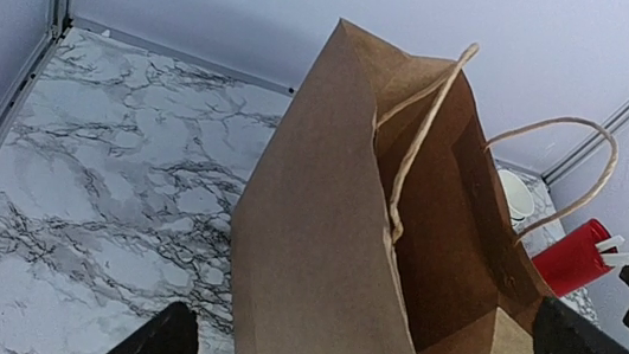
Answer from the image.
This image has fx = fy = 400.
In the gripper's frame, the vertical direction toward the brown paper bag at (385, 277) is down.
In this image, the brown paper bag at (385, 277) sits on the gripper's right.
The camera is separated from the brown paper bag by 17.7 centimetres.
